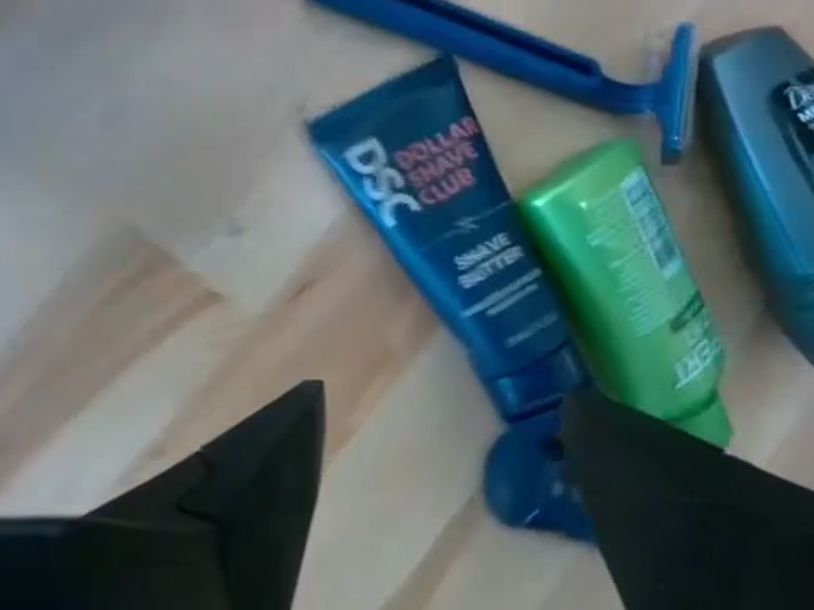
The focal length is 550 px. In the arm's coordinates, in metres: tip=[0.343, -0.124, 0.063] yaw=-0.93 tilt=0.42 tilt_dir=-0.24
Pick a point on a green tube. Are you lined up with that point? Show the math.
Green tube: pixel (628, 290)
Spot straight below the gripper: (369, 359)
Offset right in the image ≈ 0.064 m
Offset up in the image ≈ 0.021 m
Image right, in the arm's axes = (cos(yaw), sin(yaw)) = (cos(-0.93), sin(-0.93)) = (0.598, -0.802)
Image up, in the arm's axes = (-sin(yaw), cos(yaw)) = (0.802, 0.598)
Move = offset right × image right + offset up × image up = 0.064 × (0.598, -0.802) + 0.021 × (0.802, 0.598) = (0.055, -0.039) m
Target = tip + move = (0.343, -0.124) + (0.055, -0.039) = (0.398, -0.163) m
Length of the move = √(0.055² + (-0.039)²) = 0.067 m
Lined up (within 0.02 m)? 0.067 ≥ 0.02, so no
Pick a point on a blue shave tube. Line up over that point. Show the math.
Blue shave tube: pixel (440, 238)
Spot straight below the gripper: (369, 359)
Offset right in the image ≈ 0.014 m
Offset up in the image ≈ 0.035 m
Image right, in the arm's axes = (cos(yaw), sin(yaw)) = (cos(-0.93), sin(-0.93)) = (0.598, -0.802)
Image up, in the arm's axes = (-sin(yaw), cos(yaw)) = (0.802, 0.598)
Move = offset right × image right + offset up × image up = 0.014 × (0.598, -0.802) + 0.035 × (0.802, 0.598) = (0.036, 0.010) m
Target = tip + move = (0.343, -0.124) + (0.036, 0.010) = (0.379, -0.114) m
Length of the move = √(0.036² + 0.010²) = 0.037 m
Lined up already (within 0.02 m)? 0.037 ≥ 0.02, so no
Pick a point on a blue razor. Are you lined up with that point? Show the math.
Blue razor: pixel (528, 61)
Spot straight below the gripper: (369, 359)
Offset right in the image ≈ 0.044 m
Offset up in the image ≈ 0.086 m
Image right, in the arm's axes = (cos(yaw), sin(yaw)) = (cos(-0.93), sin(-0.93)) = (0.598, -0.802)
Image up, in the arm's axes = (-sin(yaw), cos(yaw)) = (0.802, 0.598)
Move = offset right × image right + offset up × image up = 0.044 × (0.598, -0.802) + 0.086 × (0.802, 0.598) = (0.095, 0.016) m
Target = tip + move = (0.343, -0.124) + (0.095, 0.016) = (0.438, -0.108) m
Length of the move = √(0.095² + 0.016²) = 0.096 m
Lined up (within 0.02 m)? 0.096 ≥ 0.02, so no
